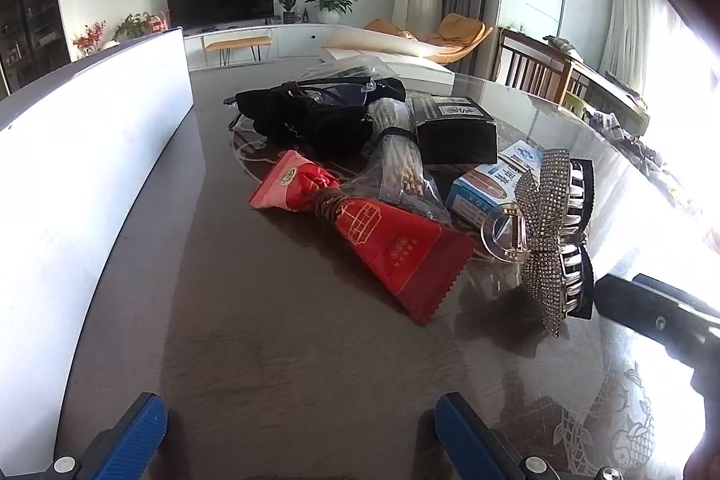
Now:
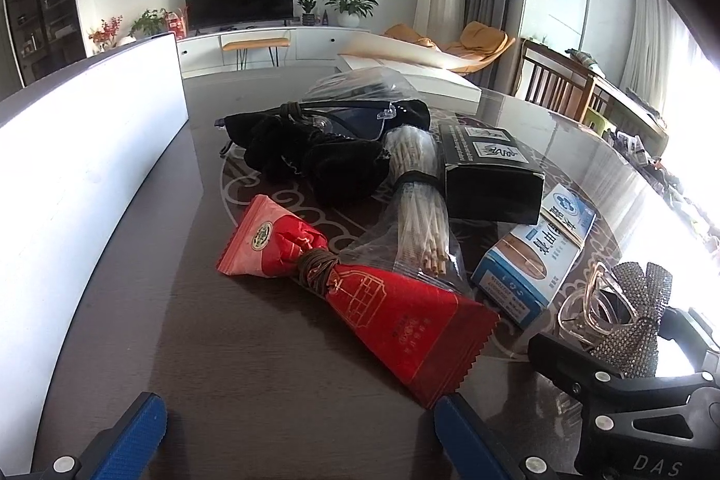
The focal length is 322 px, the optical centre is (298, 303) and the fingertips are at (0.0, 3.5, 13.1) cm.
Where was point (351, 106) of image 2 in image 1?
[339, 82]
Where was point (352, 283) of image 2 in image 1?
[354, 207]
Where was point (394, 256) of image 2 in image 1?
[379, 182]
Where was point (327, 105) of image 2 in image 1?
[319, 82]
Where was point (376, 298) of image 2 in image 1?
[373, 220]
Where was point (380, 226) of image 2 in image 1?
[368, 167]
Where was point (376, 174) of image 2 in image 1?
[362, 132]
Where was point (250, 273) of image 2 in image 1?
[276, 205]
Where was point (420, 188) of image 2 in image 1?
[396, 138]
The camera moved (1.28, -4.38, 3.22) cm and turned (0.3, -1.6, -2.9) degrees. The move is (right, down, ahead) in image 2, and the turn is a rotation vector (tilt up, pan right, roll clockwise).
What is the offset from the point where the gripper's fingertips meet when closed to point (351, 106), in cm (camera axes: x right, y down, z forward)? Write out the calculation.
Match in image 1: (339, 82)
Lens distortion: too large to triangulate
Depth: about 16.8 cm
Right of the camera: about 3.3 cm
Down from the camera: about -12.1 cm
Offset = (right, down, depth) - fingertips = (3.3, -12.1, 16.8) - (0.0, 3.5, 13.1) = (3.3, -15.6, 3.7) cm
Would closing now pinch that exact spot? no
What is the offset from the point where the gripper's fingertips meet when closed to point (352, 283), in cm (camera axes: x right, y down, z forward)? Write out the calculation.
Match in image 1: (354, 207)
Lens distortion: too large to triangulate
Depth: about 11.9 cm
Right of the camera = (x - centre x) * depth / focal length = (352 - 298) * 11.9 / 322 = 2.0 cm
Down from the camera = (y - centre y) * depth / focal length = (283 - 303) * 11.9 / 322 = -0.7 cm
Offset = (right, down, depth) - fingertips = (2.0, -0.7, 11.9) - (0.0, 3.5, 13.1) = (2.0, -4.2, -1.2) cm
Would closing now pinch that exact spot? no
